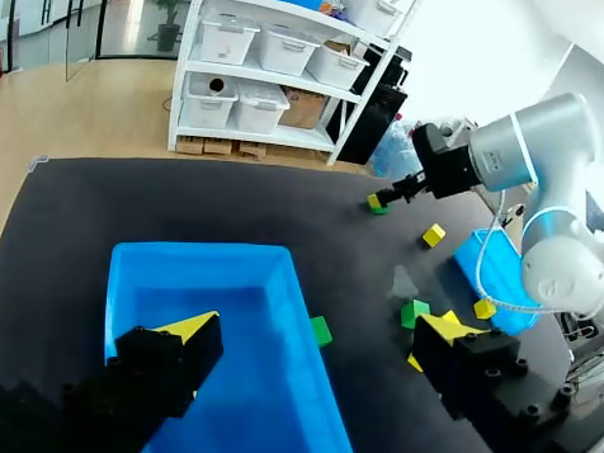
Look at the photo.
Judging by eye, the point at (262, 352) is 25.1 cm from the camera.
Of the point at (126, 267) and the point at (369, 325), the one sitting further away is the point at (369, 325).
The camera sees the point at (410, 334) at a depth of 33.0 cm.
